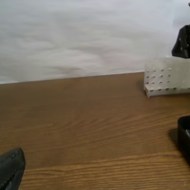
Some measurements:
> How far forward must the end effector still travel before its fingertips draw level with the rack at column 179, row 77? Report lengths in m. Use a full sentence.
The approach depth from the fingertips to the rack at column 179, row 77 is about 0.386 m.
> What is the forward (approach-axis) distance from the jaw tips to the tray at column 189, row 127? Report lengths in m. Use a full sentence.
Depth-wise, along the approach, the tray at column 189, row 127 lies in front of the fingers by 0.221 m.
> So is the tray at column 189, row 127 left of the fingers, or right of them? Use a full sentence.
To center on the tray at column 189, row 127, the arm must translate right.
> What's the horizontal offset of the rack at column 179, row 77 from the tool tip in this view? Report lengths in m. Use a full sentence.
The off-center distance of the rack at column 179, row 77 from the gripper centerline is 0.177 m to the right.
